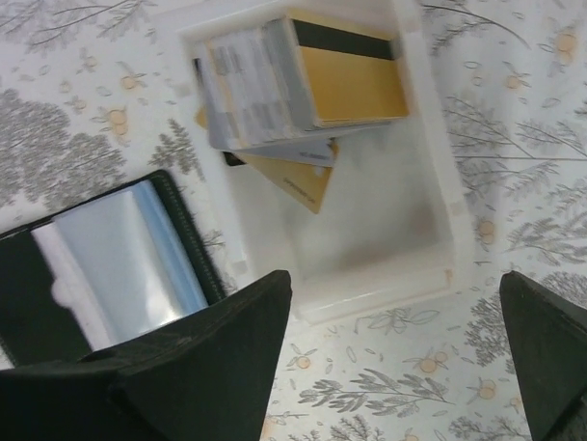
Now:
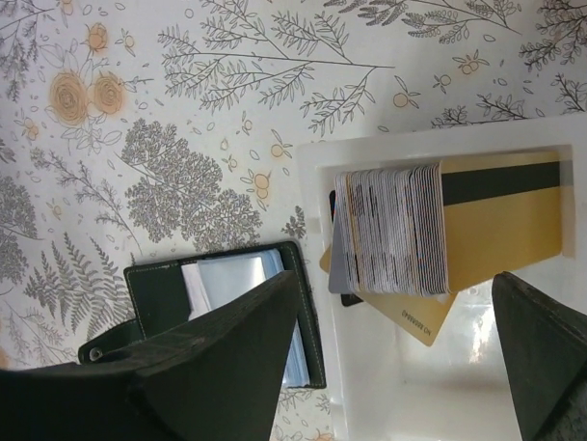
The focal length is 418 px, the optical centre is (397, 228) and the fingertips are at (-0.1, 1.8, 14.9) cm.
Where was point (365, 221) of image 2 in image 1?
[233, 78]
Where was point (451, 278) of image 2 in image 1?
[320, 111]
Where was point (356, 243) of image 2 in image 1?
[227, 101]
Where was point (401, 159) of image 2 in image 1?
[251, 19]
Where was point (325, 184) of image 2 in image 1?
[187, 53]
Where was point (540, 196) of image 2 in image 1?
[379, 65]
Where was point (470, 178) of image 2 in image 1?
[318, 31]
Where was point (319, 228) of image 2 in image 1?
[189, 91]
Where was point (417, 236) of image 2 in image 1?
[282, 80]
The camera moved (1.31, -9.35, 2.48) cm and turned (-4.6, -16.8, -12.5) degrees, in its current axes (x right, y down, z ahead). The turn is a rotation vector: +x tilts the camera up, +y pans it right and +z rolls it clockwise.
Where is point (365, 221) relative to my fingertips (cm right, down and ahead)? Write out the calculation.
Same point in image 1: (233, 78)
Lens distortion: small
With the camera's turn undone = (233, 78) rotated by (4.6, 16.8, 12.5) degrees = (397, 30)
Shift in y = 30 − 221 = -191 px
Pixels from centre = 30 − 228 = -198 px
Depth = (focal length × move down − pixels from centre × move ahead) / shift = (418 × (-9.35) − (-198) × 2.48) / (-191) = (-3908.3 − (-491.04)) / (-191) = -3417.26 / (-191) = 17.9 cm
Right of the camera = (x − centre x) × depth / focal length = (365 − 397) × 17.9 / 418 = -1.4 cm
Down from the camera = (y − centre y) × depth / focal length = (221 − 228) × 17.9 / 418 = -0.3 cm
From the fingertips = (right, down, depth) − fingertips = (-1.4, -0.3, 17.9) − (-0.1, 1.8, 14.9) = (-1.3, -2.1, 3.0) cm
Is that point where the fingertips would close? no
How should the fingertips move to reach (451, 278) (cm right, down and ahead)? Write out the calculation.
Same point in image 1: (320, 111)
Lens distortion: small
With the camera's turn undone = (320, 111) rotated by (4.6, 16.8, 12.5) degrees = (474, 73)
Shift in y = 73 − 278 = -205 px
Pixels from centre = 73 − 228 = -155 px
Depth = (focal length × move down − pixels from centre × move ahead) / shift = (418 × (-9.35) − (-155) × 2.48) / (-205) = (-3908.3 − (-384.4)) / (-205) = -3523.9 / (-205) = 17.2 cm
Right of the camera = (x − centre x) × depth / focal length = (451 − 397) × 17.2 / 418 = 2.2 cm
Down from the camera = (y − centre y) × depth / focal length = (278 − 228) × 17.2 / 418 = 2.1 cm
From the fingertips = (right, down, depth) − fingertips = (2.2, 2.1, 17.2) − (-0.1, 1.8, 14.9) = (2.3, 0.3, 2.3) cm
Is that point where the fingertips would close? no
